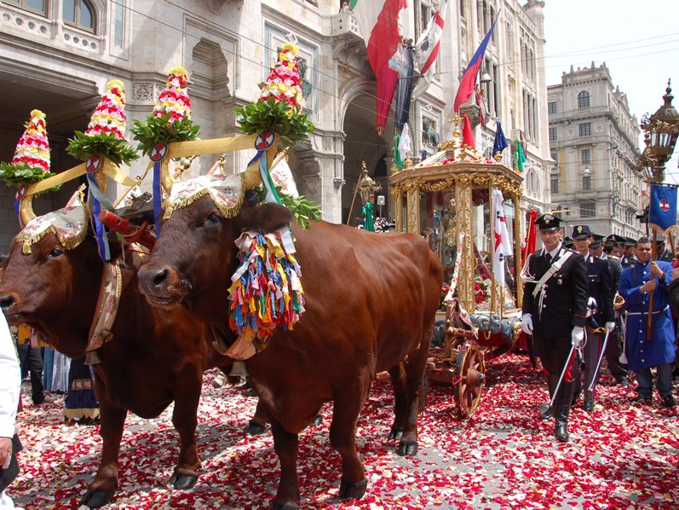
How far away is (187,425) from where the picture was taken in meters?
4.02

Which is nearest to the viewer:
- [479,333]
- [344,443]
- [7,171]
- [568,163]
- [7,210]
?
[344,443]

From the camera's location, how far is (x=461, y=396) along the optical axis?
5780 millimetres

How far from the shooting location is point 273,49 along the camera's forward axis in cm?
1556

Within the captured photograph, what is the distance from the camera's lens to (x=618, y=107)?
6991 cm

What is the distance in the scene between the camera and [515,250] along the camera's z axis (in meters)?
9.87

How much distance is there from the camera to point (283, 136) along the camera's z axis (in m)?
2.97

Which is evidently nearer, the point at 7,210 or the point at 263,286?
the point at 263,286

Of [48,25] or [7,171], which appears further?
[48,25]

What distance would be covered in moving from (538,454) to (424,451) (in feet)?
3.59

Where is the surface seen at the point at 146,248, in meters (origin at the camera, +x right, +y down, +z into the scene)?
(-1.78, -0.06, 4.49)

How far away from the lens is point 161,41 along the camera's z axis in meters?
12.0

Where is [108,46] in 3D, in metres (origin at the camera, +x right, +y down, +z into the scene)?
(-5.39, -4.87, 11.38)

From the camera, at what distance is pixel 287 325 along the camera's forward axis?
2.91 metres

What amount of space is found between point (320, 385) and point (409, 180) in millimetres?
6187

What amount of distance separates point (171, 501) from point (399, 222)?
21.6ft

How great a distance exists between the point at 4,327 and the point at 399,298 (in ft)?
9.30

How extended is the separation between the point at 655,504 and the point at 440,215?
6.75 m

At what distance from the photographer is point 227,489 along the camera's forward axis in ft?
13.0

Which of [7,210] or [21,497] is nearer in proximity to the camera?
[21,497]

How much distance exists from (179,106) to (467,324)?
15.7ft

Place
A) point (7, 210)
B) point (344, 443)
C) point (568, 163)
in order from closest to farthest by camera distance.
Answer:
point (344, 443)
point (7, 210)
point (568, 163)

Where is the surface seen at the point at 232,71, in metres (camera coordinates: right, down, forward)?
(-3.04, -5.19, 13.82)
